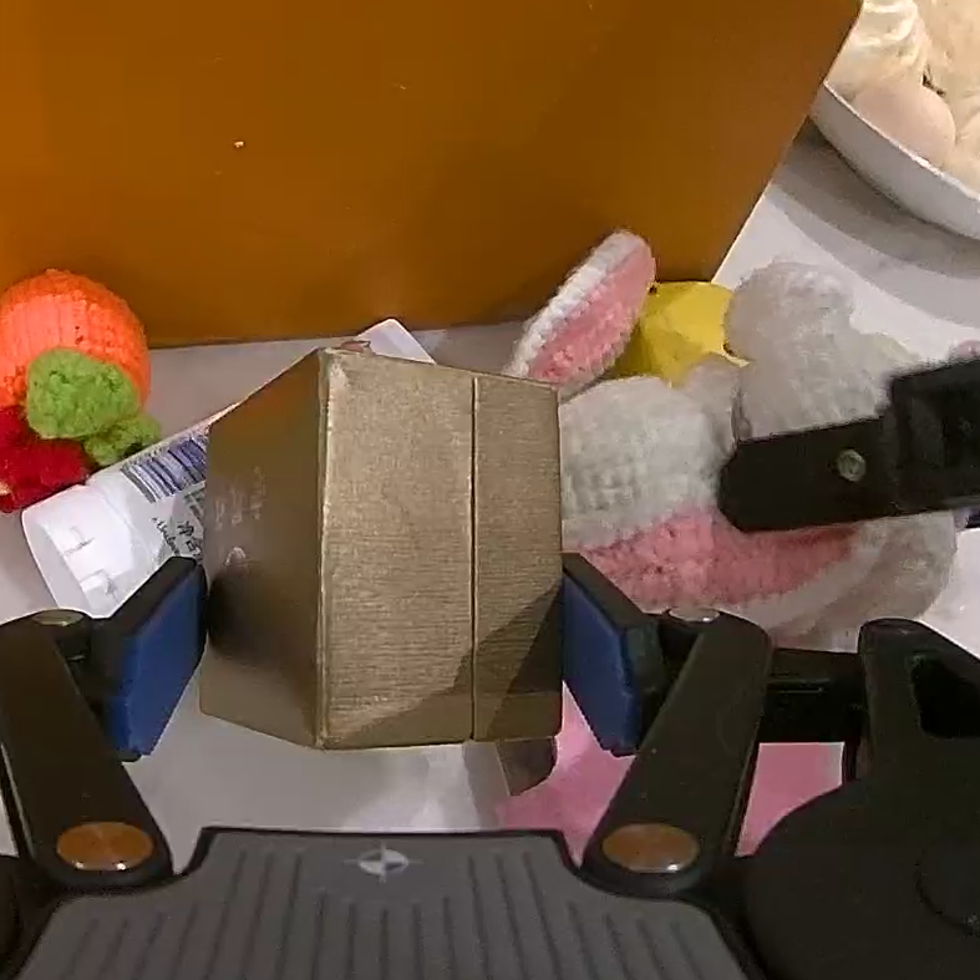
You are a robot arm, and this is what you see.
(1) Teleop here, how wide is the gold cardboard box near (384, 501) so I can set the jaws? Reply in plain English.
Solution: About 5.5 cm across.
(2) The orange storage box near (308, 118) is how far from the gold cardboard box near (384, 501)? Reply in plain English.
Solution: Estimated: 9.6 cm.
(3) I want the one farther from the camera, the orange storage box near (308, 118) or the gold cardboard box near (384, 501). Reply in plain English.
Solution: The orange storage box is more distant.
(4) Distance of the bunny from the lens? Reply in plain English.
Solution: The bunny sits about 17.6 cm away.
